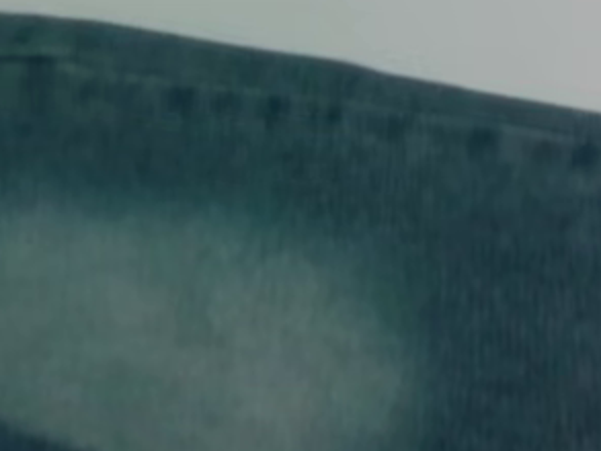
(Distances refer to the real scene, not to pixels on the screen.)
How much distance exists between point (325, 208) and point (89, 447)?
8.9 cm

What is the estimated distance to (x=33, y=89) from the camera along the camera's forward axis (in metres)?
0.36

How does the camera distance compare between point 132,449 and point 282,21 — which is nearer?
point 132,449

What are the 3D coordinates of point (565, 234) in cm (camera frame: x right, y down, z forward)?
(6.6, 0.2, 31.9)

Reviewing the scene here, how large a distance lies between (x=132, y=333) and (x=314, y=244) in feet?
0.17

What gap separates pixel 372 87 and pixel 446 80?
22mm

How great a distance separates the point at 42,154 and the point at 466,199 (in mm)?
119

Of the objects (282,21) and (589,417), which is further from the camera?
(282,21)

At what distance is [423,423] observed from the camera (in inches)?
11.40

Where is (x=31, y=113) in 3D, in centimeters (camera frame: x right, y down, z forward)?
(-7.8, -3.3, 35.7)

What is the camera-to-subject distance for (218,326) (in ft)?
1.02

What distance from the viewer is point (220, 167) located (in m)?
0.34

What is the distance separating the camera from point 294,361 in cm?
30.2

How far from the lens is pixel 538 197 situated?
1.071ft

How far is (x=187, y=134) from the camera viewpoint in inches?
13.74

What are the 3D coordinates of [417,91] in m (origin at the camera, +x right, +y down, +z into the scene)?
(0.032, -0.038, 0.351)

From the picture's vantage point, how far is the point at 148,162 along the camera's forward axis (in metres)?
0.34

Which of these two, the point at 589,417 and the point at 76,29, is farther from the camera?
the point at 76,29

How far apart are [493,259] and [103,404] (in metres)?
0.10

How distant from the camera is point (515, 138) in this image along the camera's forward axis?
0.34 meters
